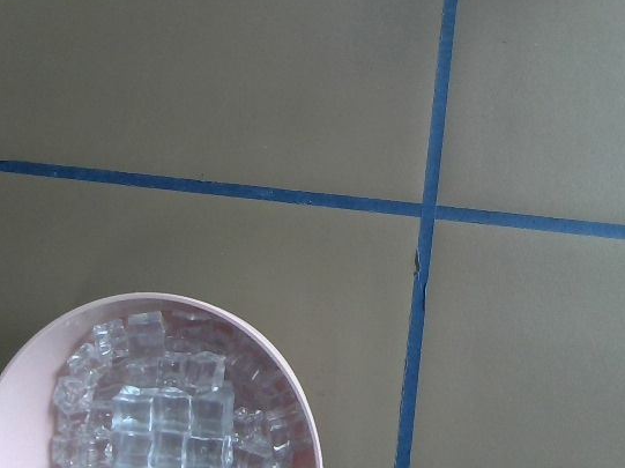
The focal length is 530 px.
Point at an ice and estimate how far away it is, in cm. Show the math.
Location: (171, 405)
Edges: (169, 431), (173, 389)
Size in the image = √((173 - 169)² + (431 - 389)²) = 42 px
Real size ≈ 2.6 cm
Distance from the camera = focal length · real size / size in the image = 530 · 2.6 / 42 = 32.8 cm
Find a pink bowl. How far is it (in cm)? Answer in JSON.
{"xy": [16, 421], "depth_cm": 32.9}
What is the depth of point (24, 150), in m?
0.42
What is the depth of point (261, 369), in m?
0.34
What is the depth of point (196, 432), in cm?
33.5
